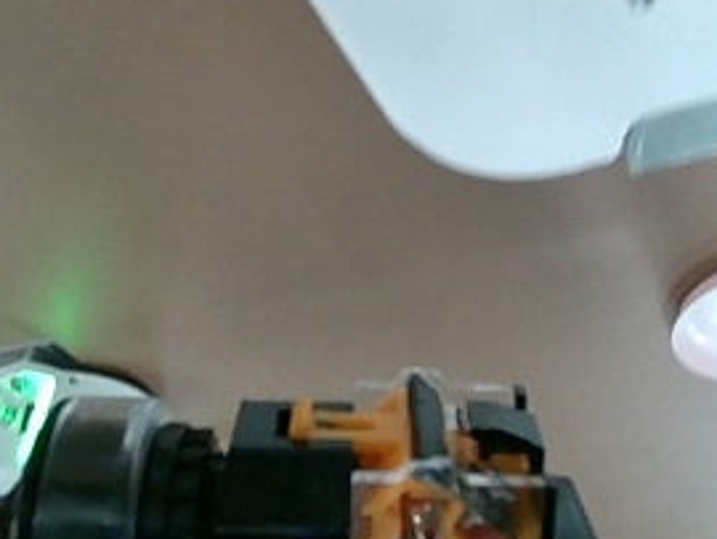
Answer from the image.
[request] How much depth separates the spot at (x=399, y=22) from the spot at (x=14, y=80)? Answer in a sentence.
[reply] My estimate is 24.6 centimetres.
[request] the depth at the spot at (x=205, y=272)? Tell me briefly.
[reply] Approximately 78.7 centimetres.
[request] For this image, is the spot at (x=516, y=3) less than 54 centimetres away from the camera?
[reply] yes
